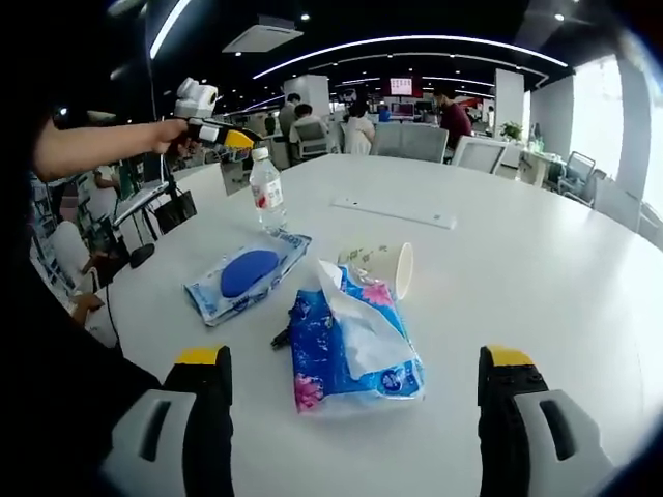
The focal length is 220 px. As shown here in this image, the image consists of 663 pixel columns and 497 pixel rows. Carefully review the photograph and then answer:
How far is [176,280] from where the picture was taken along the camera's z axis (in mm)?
340

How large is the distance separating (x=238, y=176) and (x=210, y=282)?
14.154 ft

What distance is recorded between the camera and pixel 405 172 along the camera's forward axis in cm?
76.6

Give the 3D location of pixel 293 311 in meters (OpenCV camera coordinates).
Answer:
(-0.062, 0.063, 0.226)

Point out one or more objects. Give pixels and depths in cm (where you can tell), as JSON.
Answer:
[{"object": "water bottle", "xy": [268, 192]}, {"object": "white table", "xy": [549, 269]}, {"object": "blue tissue pack", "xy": [347, 347], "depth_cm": 14.6}, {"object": "paper cup", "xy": [383, 267], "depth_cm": 25.1}, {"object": "white power strip", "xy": [394, 212], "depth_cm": 48.9}]

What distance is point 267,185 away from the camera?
0.383m

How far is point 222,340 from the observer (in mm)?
237

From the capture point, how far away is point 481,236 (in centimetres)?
39.1

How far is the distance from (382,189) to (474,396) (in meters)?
0.563

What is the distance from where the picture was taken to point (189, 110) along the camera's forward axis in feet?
0.748

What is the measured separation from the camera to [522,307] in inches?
9.43

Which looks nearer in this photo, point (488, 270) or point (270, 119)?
point (488, 270)

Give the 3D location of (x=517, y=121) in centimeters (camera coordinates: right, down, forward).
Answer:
(361.3, -284.5, 307.8)

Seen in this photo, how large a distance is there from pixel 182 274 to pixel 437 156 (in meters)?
1.121

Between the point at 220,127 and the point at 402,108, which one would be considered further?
the point at 402,108

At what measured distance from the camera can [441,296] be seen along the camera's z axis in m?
0.280

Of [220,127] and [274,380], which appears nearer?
[274,380]

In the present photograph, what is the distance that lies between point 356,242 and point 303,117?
3.126 metres
